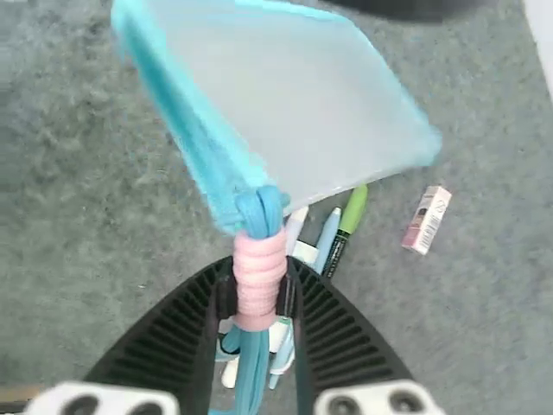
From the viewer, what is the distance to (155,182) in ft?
0.872

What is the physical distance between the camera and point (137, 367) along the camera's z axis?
83 mm

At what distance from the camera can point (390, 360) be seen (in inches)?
3.41

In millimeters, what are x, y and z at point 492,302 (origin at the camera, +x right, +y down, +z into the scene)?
(202, 91, 380)

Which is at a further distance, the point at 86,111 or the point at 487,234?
the point at 487,234

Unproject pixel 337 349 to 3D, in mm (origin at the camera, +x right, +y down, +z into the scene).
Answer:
(12, 33, 91)

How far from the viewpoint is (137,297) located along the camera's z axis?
0.863ft

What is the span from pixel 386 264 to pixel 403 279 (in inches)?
0.91

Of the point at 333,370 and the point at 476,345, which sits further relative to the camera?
the point at 476,345

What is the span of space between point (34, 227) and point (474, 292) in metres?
0.366

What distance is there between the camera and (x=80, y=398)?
7.1 cm

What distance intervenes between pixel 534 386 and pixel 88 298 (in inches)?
16.96

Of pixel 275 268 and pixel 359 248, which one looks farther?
pixel 359 248

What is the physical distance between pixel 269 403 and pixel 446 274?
0.193 meters

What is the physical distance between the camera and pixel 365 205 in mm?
322

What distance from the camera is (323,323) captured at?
10.0 cm

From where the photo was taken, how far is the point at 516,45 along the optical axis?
1.360 feet

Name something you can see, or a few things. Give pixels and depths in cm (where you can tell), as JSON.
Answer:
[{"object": "translucent teal pouch", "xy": [285, 104]}, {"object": "green pen", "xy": [349, 211], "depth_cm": 31.4}]
